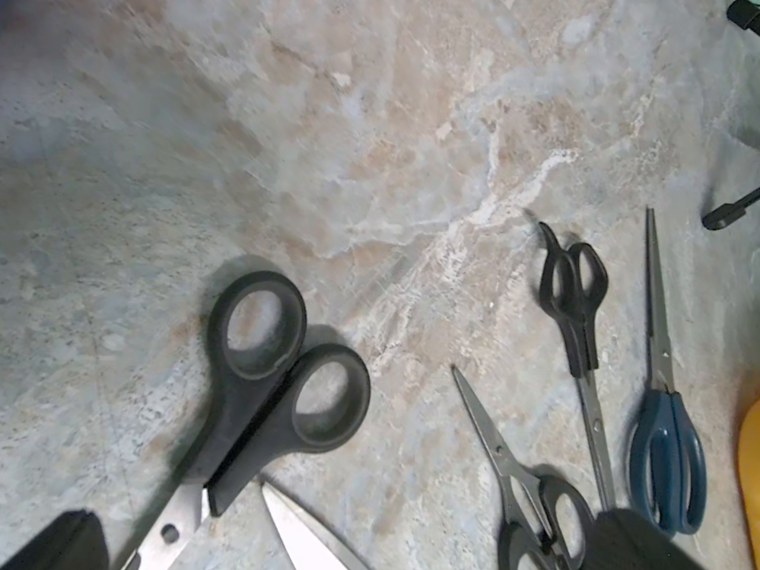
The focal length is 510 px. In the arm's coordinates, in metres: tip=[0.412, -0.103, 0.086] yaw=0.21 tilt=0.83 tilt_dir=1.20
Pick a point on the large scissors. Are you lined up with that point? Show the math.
Large scissors: pixel (258, 428)
Going straight down, the gripper lands at: (226, 466)
Error right in the picture ~ 0.009 m
Error up in the picture ~ 0.010 m
Picture right, in the arm's axes = (cos(yaw), sin(yaw)) = (cos(0.21), sin(0.21)) = (0.978, 0.208)
Picture up, in the arm's axes = (-sin(yaw), cos(yaw)) = (-0.208, 0.978)
Move = error right * picture right + error up * picture up = 0.009 * (0.978, 0.208) + 0.010 * (-0.208, 0.978) = (0.007, 0.012) m
Goal = tip + move = (0.412, -0.103) + (0.007, 0.012) = (0.419, -0.091) m
Distance to move = sqrt(0.007**2 + 0.012**2) = 0.014 m
Lined up (within 0.02 m)? 0.014 < 0.02, so yes
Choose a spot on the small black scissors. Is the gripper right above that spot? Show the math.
Small black scissors: pixel (536, 542)
Going straight down, the gripper lands at: (226, 466)
Error right in the picture ~ 0.145 m
Error up in the picture ~ -0.045 m
Picture right, in the arm's axes = (cos(yaw), sin(yaw)) = (cos(0.21), sin(0.21)) = (0.978, 0.208)
Picture up, in the arm's axes = (-sin(yaw), cos(yaw)) = (-0.208, 0.978)
Move = error right * picture right + error up * picture up = 0.145 * (0.978, 0.208) + (-0.045) * (-0.208, 0.978) = (0.151, -0.014) m
Goal = tip + move = (0.412, -0.103) + (0.151, -0.014) = (0.563, -0.117) m
Distance to move = sqrt(0.151**2 + (-0.014)**2) = 0.152 m
Lined up (within 0.02 m)? 0.152 >= 0.02, so no
